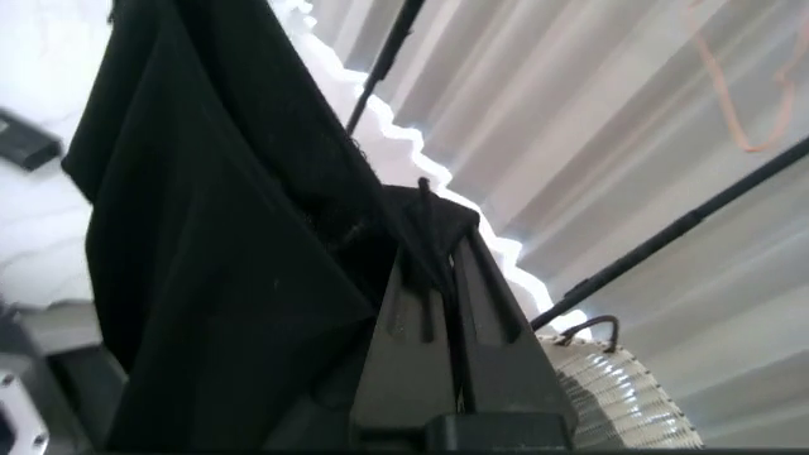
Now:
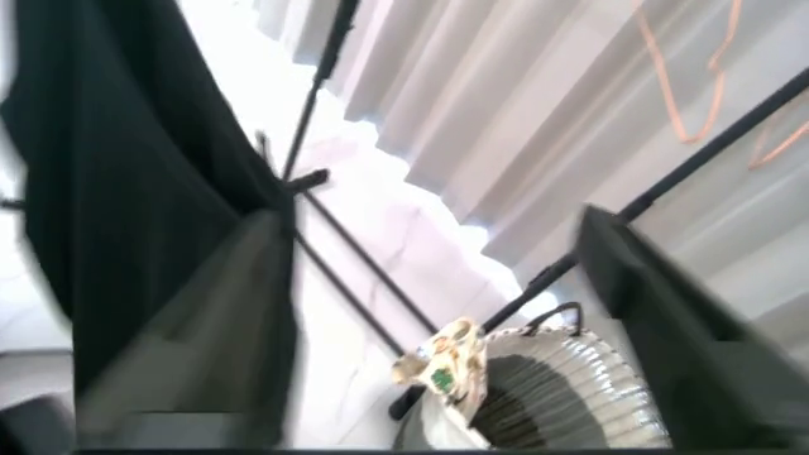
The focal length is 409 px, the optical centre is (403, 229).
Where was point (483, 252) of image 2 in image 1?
[518, 264]
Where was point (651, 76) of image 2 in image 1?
[711, 95]
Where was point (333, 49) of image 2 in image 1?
[392, 51]
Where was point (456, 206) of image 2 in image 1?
[495, 217]
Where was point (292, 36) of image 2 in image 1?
[347, 42]
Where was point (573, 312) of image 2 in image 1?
[608, 327]
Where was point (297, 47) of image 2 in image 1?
[350, 54]
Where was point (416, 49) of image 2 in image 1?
[469, 60]
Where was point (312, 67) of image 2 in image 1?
[363, 74]
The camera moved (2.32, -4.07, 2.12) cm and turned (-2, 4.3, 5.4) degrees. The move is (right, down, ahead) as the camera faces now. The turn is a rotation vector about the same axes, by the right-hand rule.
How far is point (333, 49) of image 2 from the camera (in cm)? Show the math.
Same point in image 1: (392, 51)
Lens distortion: small
Without the rotation = (392, 51) rotated by (2, -4.3, -5.4) degrees = (343, 36)
Shift in y = 36 − 49 = -13 px
Pixels from centre = 36 − 229 = -193 px
Depth = (focal length × move down − pixels from centre × move ahead) / shift = (409 × (-4.07) − (-193) × 2.12) / (-13) = (-1664.63 − (-409.16)) / (-13) = -1255.47 / (-13) = 96.6 cm
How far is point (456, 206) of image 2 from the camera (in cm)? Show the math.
Same point in image 1: (495, 217)
Lens distortion: small
Without the rotation = (495, 217) rotated by (2, -4.3, -5.4) degrees = (461, 196)
Shift in y = 196 − 206 = -10 px
Pixels from centre = 196 − 229 = -33 px
Depth = (focal length × move down − pixels from centre × move ahead) / shift = (409 × (-4.07) − (-33) × 2.12) / (-10) = (-1664.63 − (-69.96)) / (-10) = -1594.67 / (-10) = 159.5 cm
